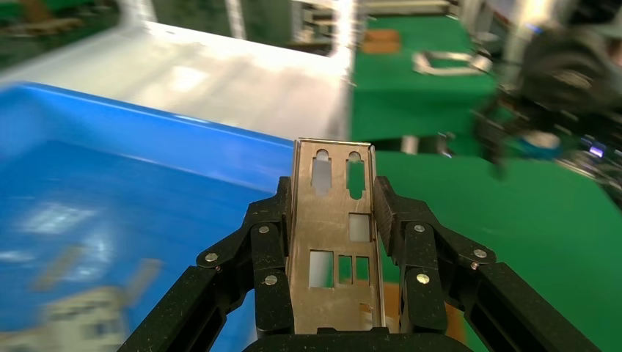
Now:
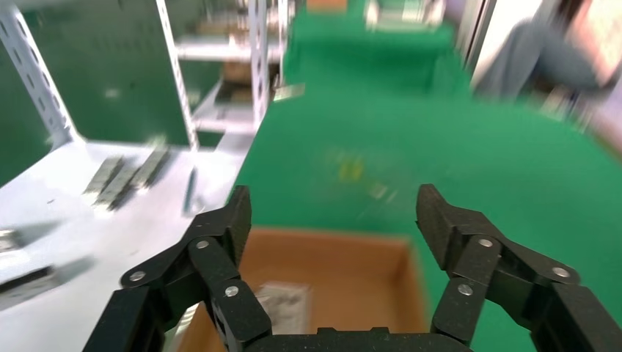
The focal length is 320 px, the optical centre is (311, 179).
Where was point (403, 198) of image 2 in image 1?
hidden
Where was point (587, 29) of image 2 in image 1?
out of view
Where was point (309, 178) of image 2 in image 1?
hidden
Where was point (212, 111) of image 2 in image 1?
hidden
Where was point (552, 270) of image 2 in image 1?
on the gripper
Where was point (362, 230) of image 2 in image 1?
hidden
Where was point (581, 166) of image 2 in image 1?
out of view
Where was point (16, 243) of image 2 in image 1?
hidden
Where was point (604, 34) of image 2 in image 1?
out of view
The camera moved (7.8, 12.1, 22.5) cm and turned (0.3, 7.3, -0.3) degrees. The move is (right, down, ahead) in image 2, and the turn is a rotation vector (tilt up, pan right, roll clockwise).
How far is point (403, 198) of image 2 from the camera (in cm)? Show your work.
Match in image 1: hidden, so can't triangulate
Estimated depth ≈ 44.2 cm
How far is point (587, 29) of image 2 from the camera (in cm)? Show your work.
Match in image 1: out of view, so can't triangulate
Estimated depth ≈ 146.3 cm
